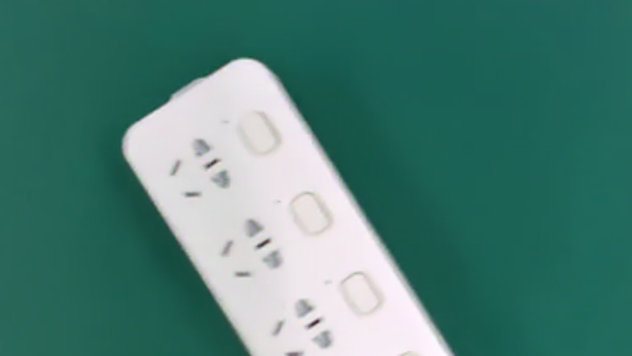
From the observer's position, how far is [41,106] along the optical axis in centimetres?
39.0

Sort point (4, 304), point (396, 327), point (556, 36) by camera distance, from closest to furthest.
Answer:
point (396, 327) → point (556, 36) → point (4, 304)

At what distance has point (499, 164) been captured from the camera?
361 millimetres

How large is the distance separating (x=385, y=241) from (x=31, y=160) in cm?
17.4

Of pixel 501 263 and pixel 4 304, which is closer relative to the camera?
pixel 501 263

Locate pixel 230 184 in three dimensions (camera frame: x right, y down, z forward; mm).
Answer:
(-38, 3, 350)

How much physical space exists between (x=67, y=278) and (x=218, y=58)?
12.9 cm

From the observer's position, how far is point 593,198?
1.164ft

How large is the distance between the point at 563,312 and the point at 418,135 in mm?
110

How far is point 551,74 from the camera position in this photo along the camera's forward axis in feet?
1.182

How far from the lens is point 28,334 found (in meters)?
0.386

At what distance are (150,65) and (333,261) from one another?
13.1cm

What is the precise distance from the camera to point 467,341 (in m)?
0.359

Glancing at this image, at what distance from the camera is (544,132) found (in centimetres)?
35.9

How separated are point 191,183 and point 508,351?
0.549 feet

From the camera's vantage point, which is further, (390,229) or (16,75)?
(16,75)

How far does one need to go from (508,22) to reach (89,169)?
0.696ft

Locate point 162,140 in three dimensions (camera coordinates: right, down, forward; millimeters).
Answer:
(-68, -16, 355)

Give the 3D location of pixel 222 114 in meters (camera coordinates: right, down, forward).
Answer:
(-0.041, -0.028, 0.352)

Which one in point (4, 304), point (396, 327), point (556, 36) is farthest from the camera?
point (4, 304)

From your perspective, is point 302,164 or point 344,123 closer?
point 302,164

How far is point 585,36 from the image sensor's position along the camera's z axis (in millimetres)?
359

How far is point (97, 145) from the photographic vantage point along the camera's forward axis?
386mm
